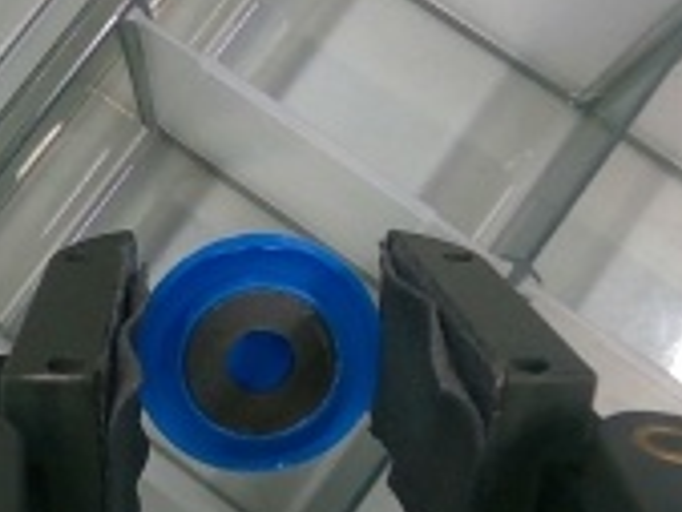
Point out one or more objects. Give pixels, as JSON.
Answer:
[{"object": "blue ring", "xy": [252, 360]}]

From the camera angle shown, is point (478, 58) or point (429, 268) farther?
point (478, 58)

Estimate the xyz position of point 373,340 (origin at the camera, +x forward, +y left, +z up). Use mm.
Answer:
(98, -3, -9)

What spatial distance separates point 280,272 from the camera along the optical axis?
0.096 meters

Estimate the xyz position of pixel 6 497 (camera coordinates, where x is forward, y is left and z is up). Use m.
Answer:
(0.060, 0.025, -0.018)

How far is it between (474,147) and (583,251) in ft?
0.089

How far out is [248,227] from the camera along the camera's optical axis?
0.158 m

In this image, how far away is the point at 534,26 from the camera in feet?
0.526

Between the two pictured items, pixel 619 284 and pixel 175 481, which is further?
pixel 619 284

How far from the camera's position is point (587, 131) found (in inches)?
6.62

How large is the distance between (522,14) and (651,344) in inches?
2.43

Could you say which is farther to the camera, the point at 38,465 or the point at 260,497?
the point at 260,497

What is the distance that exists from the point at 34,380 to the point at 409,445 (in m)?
0.039

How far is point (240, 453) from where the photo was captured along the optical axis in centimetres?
9.6

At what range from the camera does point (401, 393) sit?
93mm

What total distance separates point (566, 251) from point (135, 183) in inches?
3.08

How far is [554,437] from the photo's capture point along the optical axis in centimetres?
7.4

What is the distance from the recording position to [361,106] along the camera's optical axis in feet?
0.544
